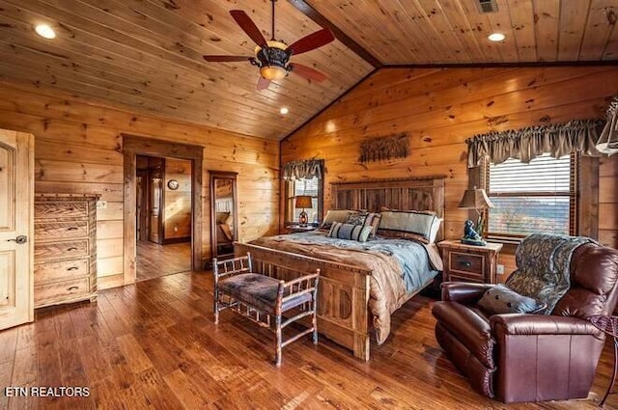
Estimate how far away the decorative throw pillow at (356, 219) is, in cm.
410.2
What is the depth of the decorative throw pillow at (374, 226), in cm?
400.0
